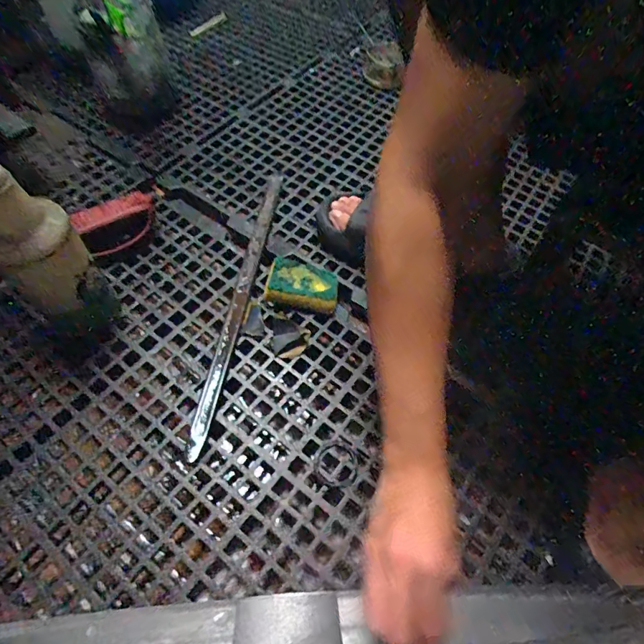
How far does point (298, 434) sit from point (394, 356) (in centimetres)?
18.0

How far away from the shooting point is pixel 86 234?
0.561 metres

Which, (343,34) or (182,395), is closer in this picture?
(182,395)

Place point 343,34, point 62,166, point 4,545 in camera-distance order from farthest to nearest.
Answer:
point 343,34, point 62,166, point 4,545

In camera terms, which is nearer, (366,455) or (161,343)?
(366,455)

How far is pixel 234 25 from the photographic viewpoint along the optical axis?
1170 mm

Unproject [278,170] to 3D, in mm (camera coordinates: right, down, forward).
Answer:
(-75, -262, 720)

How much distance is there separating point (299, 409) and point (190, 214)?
1.184 ft

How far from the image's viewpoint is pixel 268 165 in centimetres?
72.5

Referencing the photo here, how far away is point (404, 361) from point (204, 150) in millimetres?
565

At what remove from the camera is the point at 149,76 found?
2.836ft

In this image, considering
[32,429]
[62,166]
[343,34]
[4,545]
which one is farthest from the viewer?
[343,34]

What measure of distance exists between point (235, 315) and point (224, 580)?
30.4cm

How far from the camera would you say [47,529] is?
1.413ft

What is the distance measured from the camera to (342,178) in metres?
0.730

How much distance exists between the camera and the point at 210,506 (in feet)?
1.461

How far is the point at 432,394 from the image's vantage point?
35.9cm

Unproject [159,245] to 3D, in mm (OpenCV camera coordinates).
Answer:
(-240, -113, 617)

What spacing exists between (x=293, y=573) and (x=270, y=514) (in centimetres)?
6.0

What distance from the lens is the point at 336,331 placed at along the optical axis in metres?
0.563

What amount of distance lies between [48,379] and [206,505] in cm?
24.6

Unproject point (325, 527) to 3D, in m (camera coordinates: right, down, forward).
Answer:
(0.003, 0.216, 0.439)
